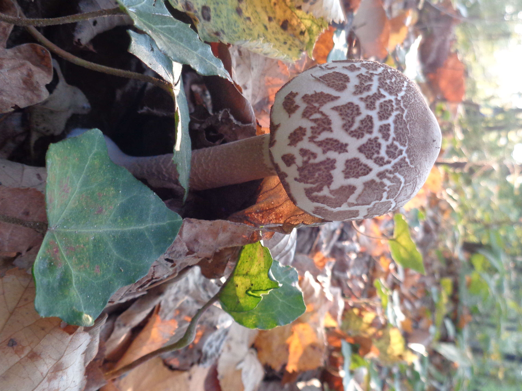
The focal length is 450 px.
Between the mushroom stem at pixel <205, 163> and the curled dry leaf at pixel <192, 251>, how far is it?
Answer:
4.1 cm
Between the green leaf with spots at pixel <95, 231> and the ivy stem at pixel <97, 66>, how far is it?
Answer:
6.0 cm
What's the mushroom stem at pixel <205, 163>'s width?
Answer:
1.6 cm
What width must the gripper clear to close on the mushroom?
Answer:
5.3 cm
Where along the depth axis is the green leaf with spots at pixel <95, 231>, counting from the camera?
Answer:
13.4 cm
